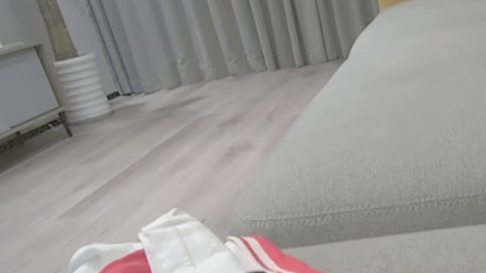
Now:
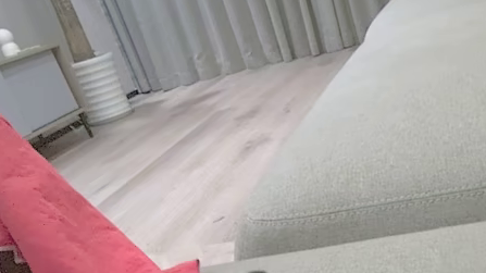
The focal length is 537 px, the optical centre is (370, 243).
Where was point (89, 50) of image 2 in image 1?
[72, 49]
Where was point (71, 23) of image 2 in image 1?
[55, 21]
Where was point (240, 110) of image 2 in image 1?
[223, 116]
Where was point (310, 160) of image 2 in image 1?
[298, 166]
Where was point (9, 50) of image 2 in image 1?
out of view
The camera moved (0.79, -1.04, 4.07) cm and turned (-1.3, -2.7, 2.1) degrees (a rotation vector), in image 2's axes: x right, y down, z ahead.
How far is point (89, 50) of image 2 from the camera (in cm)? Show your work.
In image 1: (72, 49)
Lens distortion: small
Corrected for the turn = (72, 49) rotated by (1.3, 2.7, -2.1) degrees = (95, 51)
Shift in x = 95 − 89 = 6 px, too small to triangulate
Depth ≈ 308.2 cm
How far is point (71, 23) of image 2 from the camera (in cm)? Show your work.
In image 1: (55, 21)
Lens distortion: small
Corrected for the turn = (55, 21) rotated by (1.3, 2.7, -2.1) degrees = (77, 24)
Shift in x = 77 − 71 = 6 px, too small to triangulate
Depth ≈ 296.1 cm
